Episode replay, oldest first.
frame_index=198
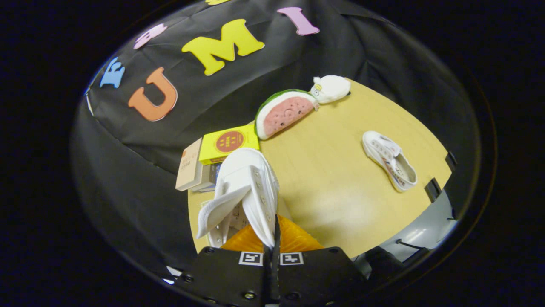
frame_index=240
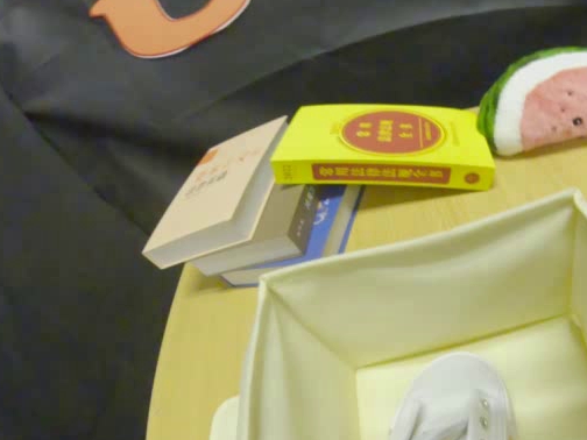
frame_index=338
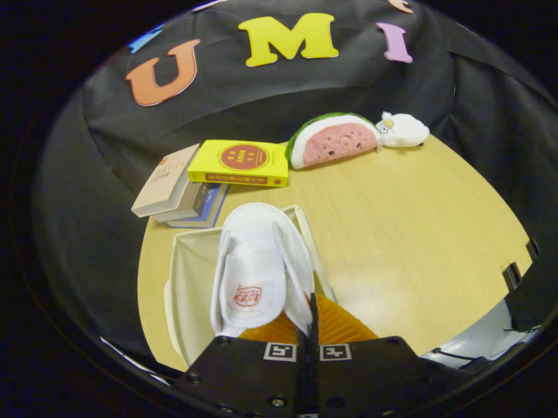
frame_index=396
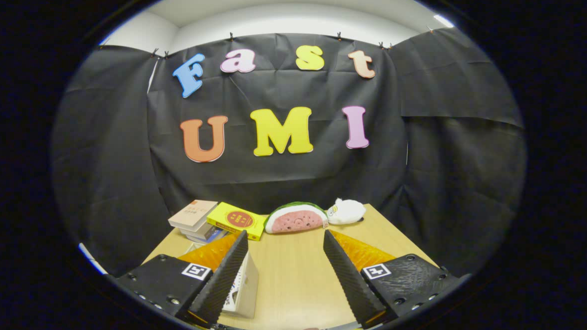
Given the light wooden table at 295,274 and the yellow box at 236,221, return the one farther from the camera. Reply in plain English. My answer is the yellow box.
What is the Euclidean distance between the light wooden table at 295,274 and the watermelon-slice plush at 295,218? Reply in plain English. Looks like 29.9 centimeters.
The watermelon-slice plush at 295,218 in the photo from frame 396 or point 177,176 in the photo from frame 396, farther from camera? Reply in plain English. The more distant is point 177,176 in the photo from frame 396.
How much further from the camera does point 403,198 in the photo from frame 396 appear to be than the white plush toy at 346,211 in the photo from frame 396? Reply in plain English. About 29.7 centimeters further away.
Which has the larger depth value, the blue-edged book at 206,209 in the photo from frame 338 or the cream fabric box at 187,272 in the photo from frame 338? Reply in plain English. The blue-edged book is further away.
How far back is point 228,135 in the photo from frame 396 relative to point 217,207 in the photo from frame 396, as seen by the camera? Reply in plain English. Roughly 16.2 centimeters farther from the camera.
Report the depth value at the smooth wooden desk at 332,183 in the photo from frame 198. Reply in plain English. I'd estimate 37.4 centimeters.
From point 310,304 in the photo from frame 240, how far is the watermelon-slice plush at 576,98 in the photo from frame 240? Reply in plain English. That's roughly 42.2 centimeters.
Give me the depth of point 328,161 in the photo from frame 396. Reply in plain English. I'd say 95.3 centimeters.
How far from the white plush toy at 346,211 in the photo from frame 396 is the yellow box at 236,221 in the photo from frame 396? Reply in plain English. Approximately 51.4 centimeters.
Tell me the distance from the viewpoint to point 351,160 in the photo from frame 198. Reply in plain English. Roughly 38.5 centimeters from the viewpoint.
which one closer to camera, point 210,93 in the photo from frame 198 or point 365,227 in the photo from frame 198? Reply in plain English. Point 365,227 in the photo from frame 198 is closer.
